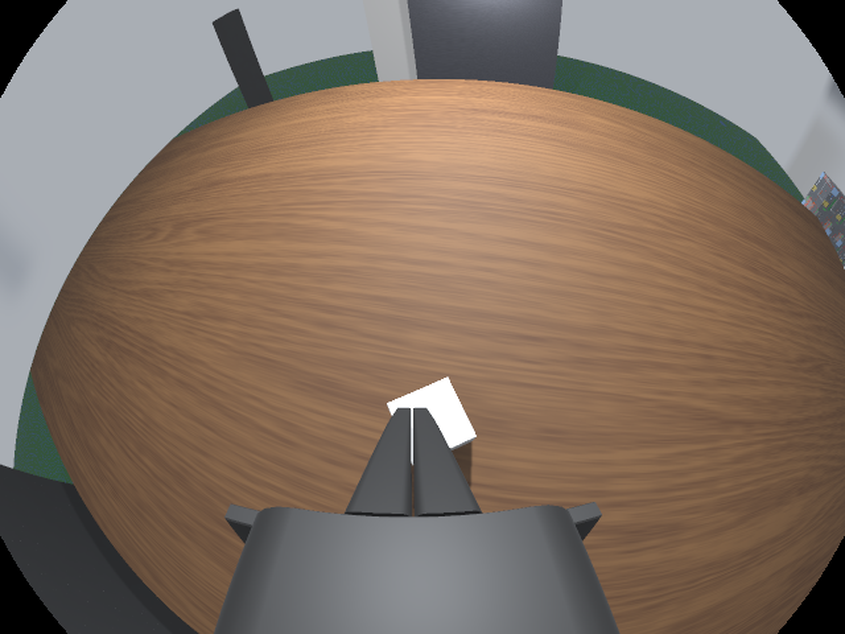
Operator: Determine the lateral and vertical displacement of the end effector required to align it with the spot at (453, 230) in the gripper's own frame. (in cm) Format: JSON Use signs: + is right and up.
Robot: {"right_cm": 3.2, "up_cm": 7.0}
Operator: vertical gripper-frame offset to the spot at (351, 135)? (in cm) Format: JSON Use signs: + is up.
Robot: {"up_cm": 18.9}
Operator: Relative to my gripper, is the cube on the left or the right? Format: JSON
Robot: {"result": "right"}
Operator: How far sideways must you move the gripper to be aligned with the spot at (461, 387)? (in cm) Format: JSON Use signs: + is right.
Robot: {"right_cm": 2.8}
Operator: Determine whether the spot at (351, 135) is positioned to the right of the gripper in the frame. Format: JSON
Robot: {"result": false}
